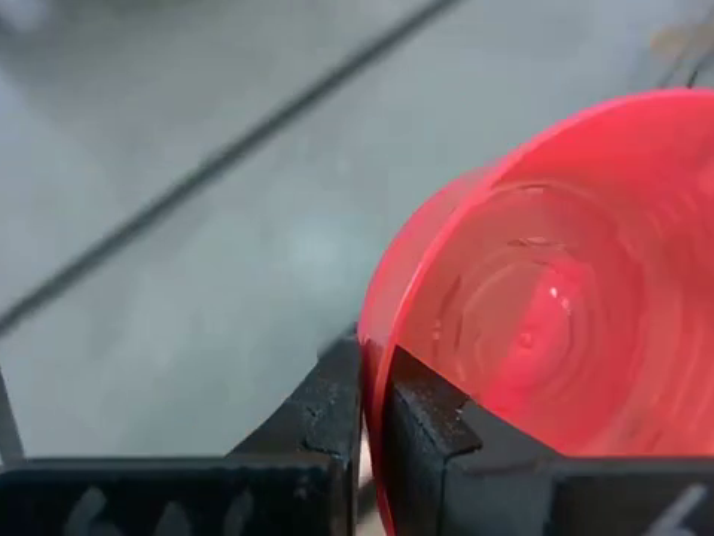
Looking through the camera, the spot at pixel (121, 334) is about 1.382 metres away.
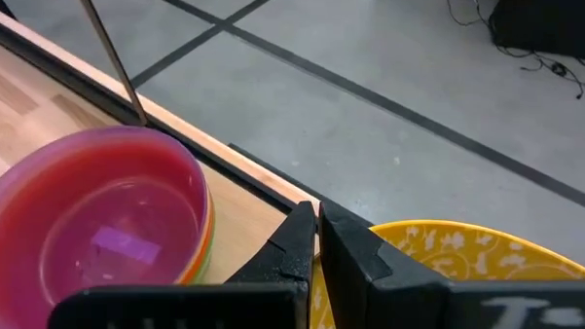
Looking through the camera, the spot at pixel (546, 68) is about 1.737 metres away.
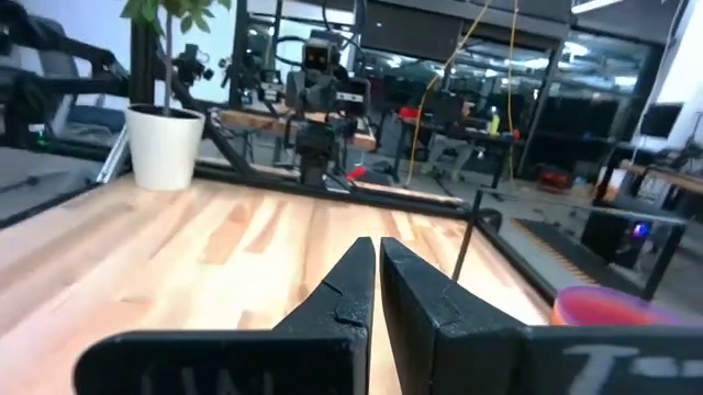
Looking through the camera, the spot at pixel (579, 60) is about 3.518 metres away.
